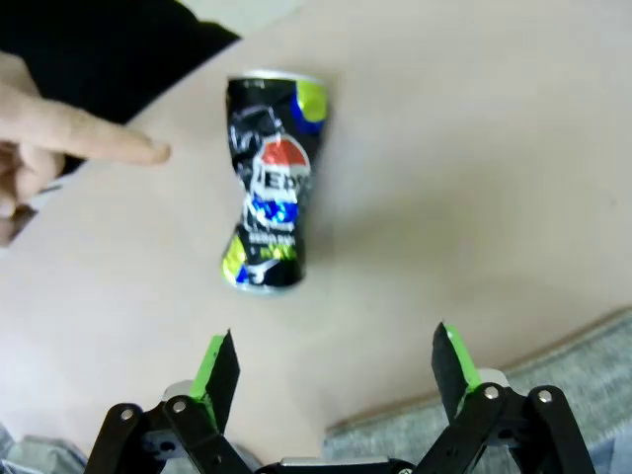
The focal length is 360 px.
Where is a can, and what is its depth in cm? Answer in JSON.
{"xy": [272, 183], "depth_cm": 17.1}
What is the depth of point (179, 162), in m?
0.23
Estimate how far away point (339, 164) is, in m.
0.20
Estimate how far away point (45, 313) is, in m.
0.32
